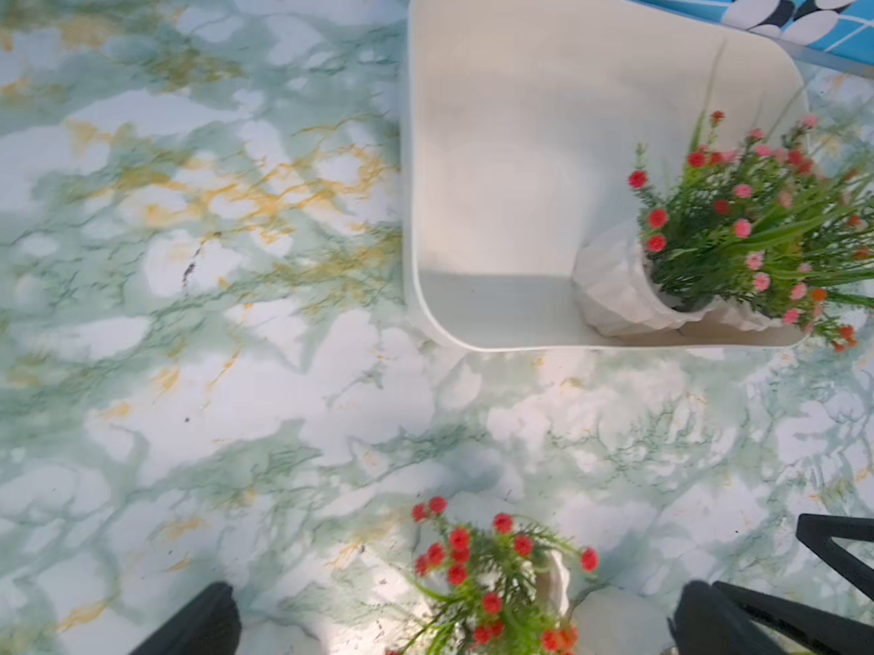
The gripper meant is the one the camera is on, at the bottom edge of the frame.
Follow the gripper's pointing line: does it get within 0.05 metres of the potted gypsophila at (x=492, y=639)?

No

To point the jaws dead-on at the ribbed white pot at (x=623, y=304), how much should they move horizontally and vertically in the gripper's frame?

The gripper should go 0.137 metres to the right and 0.041 metres down.

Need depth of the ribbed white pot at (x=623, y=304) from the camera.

It's 0.352 metres away.

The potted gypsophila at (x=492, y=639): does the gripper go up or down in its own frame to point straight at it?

Go down.

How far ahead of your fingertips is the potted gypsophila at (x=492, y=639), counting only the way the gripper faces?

Approx. 0.077 metres.

